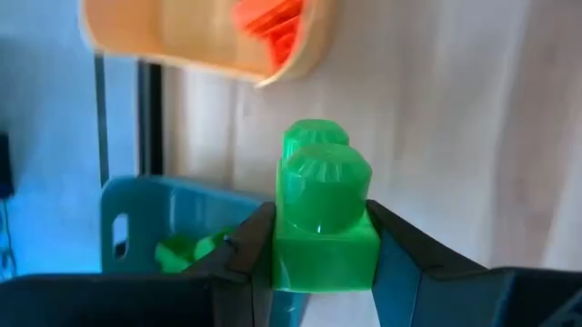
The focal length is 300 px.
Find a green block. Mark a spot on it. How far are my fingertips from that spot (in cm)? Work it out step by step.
Where the fingertips would meet: at (320, 217), depth ~ 11.0 cm
Green block: at (323, 222), depth ~ 8.4 cm
Forward = object depth - fingertip depth = 8.4 - 11.0 = -2.6 cm
Right of the fingertips ~ -0.2 cm
Down from the fingertips ~ -0.3 cm
Total distance = sqrt(forward**2 + right**2 + down**2) = sqrt((-2.6)**2 + (-0.2)**2 + (-0.3)**2) = 2.6 cm
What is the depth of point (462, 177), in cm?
22.3
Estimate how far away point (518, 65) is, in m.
0.20
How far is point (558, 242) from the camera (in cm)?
20.6
